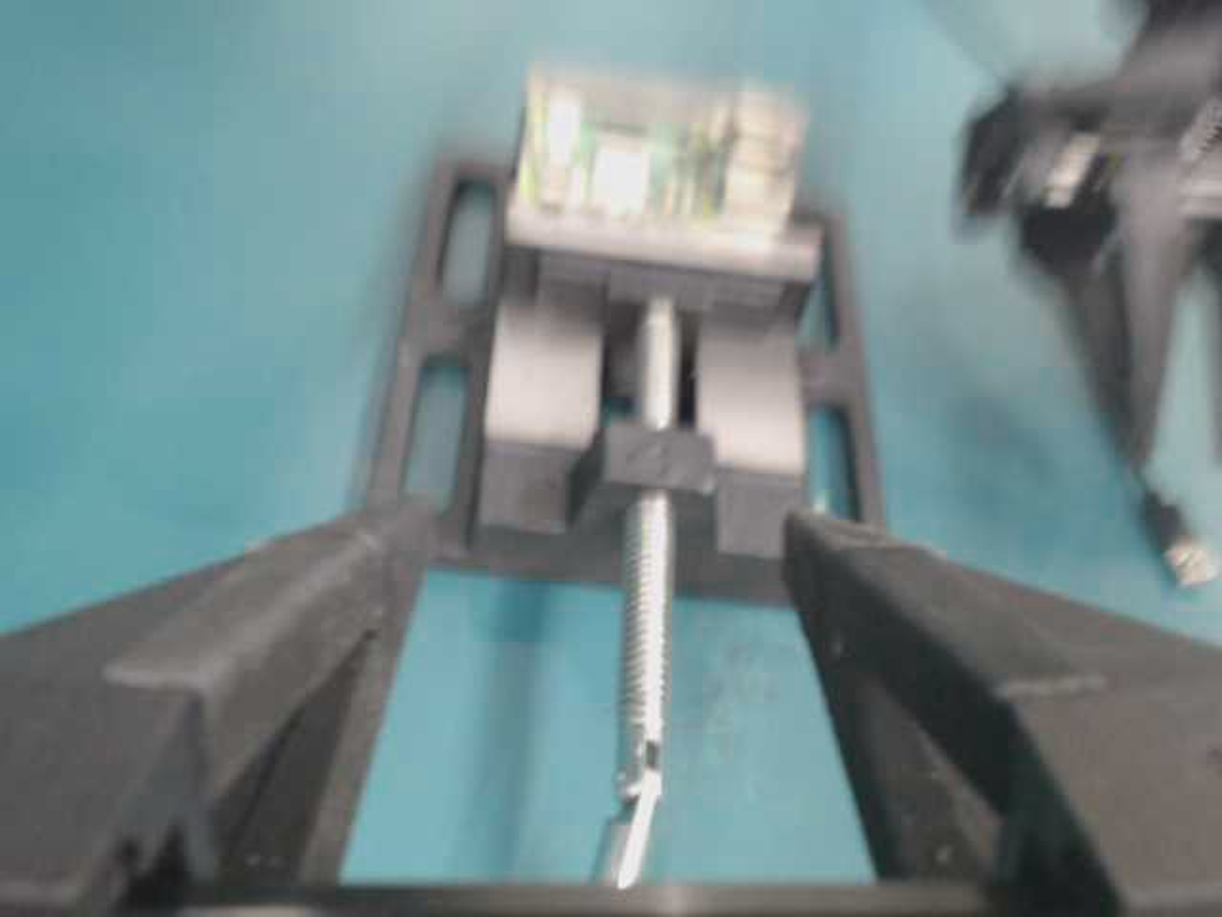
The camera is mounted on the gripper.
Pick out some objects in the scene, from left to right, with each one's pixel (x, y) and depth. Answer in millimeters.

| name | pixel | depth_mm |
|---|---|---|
| black plastic frame | [432, 329] | 390 |
| metal spring | [650, 545] | 311 |

